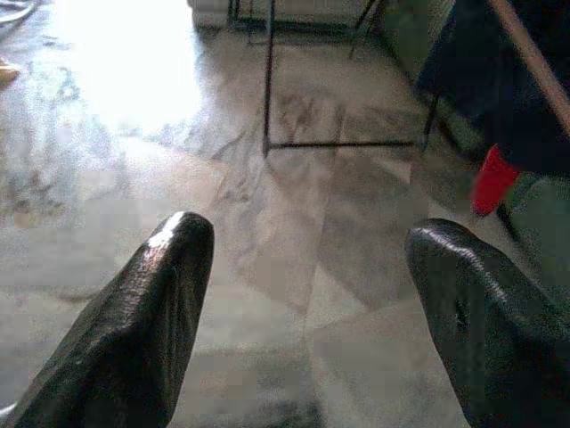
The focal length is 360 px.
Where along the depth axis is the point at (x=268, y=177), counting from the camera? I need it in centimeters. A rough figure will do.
around 104 cm
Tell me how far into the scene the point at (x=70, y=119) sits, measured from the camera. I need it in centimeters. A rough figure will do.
around 105 cm
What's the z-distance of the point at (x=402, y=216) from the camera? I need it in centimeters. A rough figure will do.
around 104 cm
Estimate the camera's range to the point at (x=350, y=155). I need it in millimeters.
around 1171 mm
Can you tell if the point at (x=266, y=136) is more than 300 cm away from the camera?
no
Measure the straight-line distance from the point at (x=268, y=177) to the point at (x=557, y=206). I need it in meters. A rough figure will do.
around 0.73 m
